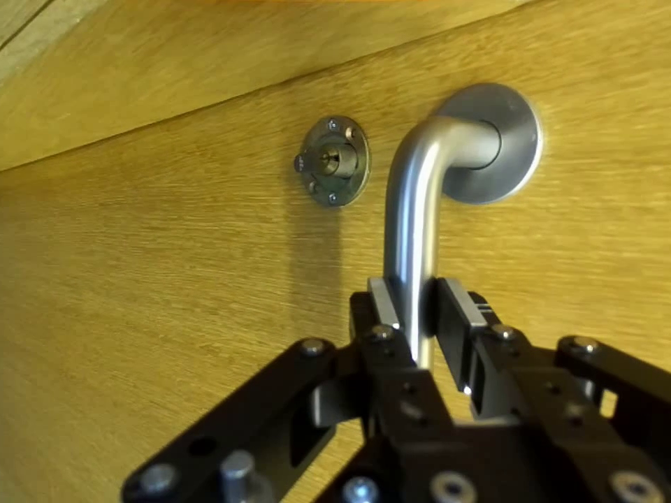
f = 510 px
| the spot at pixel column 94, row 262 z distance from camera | 52 cm |
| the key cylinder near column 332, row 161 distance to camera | 24 cm |
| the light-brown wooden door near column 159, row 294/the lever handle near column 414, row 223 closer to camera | the lever handle |
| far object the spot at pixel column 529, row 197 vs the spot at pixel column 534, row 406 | the spot at pixel column 529, row 197 |
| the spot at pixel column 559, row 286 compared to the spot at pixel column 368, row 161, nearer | the spot at pixel column 559, row 286 |
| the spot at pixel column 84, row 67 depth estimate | 25 cm |
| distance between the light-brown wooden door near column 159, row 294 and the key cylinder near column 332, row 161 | 24 cm |
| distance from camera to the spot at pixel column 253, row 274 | 33 cm |
